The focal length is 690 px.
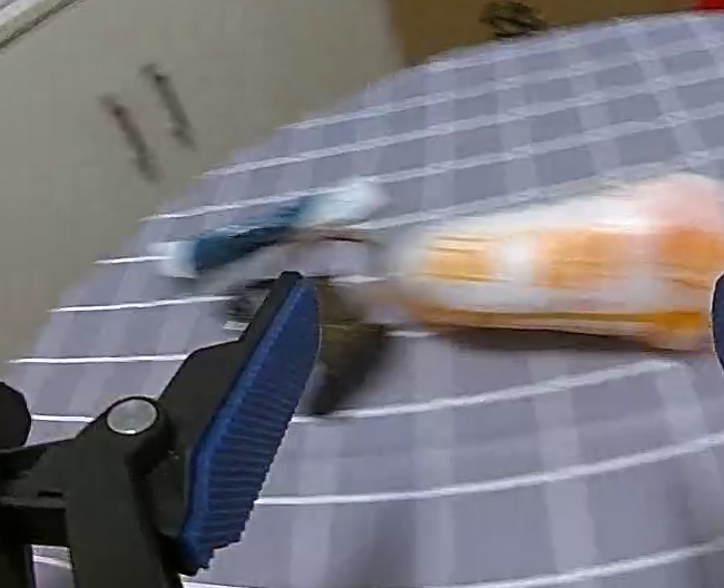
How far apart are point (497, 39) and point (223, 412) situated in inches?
40.71

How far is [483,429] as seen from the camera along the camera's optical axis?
21.4 cm

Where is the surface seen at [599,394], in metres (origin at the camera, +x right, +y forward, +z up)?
(0.072, 0.207, -0.034)

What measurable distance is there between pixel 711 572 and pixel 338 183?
247 millimetres

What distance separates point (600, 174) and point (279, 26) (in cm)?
77.1

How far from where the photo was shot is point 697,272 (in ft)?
0.60

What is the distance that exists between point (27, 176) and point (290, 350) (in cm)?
71.7

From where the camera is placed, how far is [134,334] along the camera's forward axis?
11.90 inches

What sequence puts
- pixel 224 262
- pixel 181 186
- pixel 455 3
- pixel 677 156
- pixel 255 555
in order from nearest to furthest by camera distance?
pixel 255 555 → pixel 677 156 → pixel 224 262 → pixel 181 186 → pixel 455 3

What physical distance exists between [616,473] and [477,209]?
139 millimetres

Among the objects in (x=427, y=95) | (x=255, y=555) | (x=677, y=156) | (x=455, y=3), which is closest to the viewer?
(x=255, y=555)

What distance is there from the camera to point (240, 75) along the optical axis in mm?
906

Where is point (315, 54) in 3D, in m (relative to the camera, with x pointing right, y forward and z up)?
(-0.077, 1.007, 0.360)

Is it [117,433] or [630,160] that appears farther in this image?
[630,160]

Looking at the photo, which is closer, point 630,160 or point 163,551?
point 163,551

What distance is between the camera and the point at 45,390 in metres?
0.29

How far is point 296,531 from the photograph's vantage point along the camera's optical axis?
0.21 meters

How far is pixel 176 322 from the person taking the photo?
0.983ft

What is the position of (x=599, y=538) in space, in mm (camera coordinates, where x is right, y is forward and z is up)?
(60, 175, -71)

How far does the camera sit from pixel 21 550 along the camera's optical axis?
7.7cm

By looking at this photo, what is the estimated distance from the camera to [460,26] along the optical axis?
3.392ft

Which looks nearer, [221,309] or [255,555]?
[255,555]

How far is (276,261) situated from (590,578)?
193 millimetres
